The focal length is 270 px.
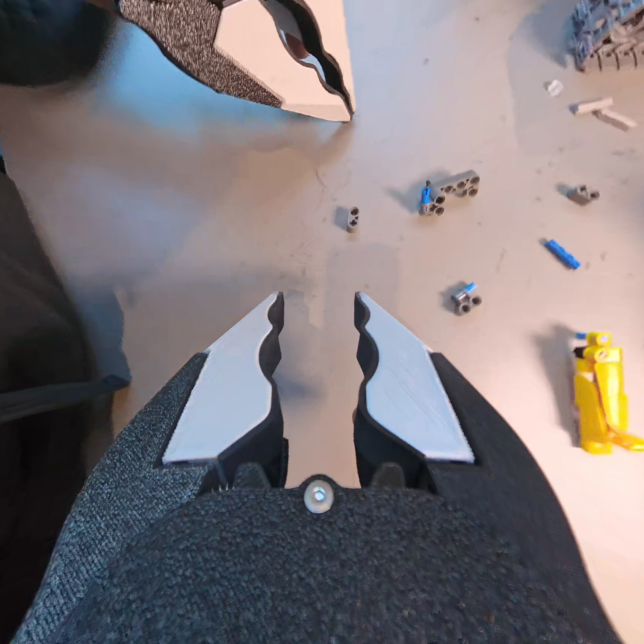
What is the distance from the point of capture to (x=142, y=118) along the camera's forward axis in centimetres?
19.9

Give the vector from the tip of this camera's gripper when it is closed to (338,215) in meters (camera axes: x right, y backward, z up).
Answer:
(0.012, -0.034, 0.059)

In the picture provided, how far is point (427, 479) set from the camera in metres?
0.061

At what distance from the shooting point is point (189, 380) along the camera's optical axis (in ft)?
0.269

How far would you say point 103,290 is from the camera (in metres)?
0.185

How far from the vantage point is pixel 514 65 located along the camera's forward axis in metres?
0.194

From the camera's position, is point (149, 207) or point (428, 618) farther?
point (149, 207)

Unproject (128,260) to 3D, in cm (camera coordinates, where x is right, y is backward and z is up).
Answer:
(-13.4, -18.7, 4.3)

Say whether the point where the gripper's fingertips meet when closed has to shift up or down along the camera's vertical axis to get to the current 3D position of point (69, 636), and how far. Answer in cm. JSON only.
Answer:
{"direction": "down", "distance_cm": 5.7}

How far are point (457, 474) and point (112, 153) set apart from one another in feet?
0.905

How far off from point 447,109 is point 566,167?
9.1 cm

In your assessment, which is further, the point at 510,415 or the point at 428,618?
the point at 510,415

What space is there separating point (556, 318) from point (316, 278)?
0.517ft

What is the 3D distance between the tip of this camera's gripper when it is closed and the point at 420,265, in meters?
0.075

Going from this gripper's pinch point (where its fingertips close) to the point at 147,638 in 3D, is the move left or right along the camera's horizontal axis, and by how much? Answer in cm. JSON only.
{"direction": "left", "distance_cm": 2.4}

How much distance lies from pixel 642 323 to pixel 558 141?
0.438ft

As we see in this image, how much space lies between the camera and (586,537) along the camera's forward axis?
159 millimetres

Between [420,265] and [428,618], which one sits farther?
[420,265]

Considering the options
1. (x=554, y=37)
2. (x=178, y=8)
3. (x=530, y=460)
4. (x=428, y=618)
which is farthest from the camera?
(x=554, y=37)

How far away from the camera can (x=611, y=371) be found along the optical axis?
0.148 m

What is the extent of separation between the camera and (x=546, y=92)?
0.191m

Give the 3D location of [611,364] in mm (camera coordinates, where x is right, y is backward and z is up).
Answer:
(159, -148, -23)

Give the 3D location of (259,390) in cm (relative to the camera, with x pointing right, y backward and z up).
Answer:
(-1.8, -7.9, -2.0)

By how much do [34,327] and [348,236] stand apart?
0.185m

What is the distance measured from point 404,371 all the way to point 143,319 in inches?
6.97

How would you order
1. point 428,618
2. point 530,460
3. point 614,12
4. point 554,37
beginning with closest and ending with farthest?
1. point 428,618
2. point 530,460
3. point 614,12
4. point 554,37

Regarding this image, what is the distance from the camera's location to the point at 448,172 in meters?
0.187
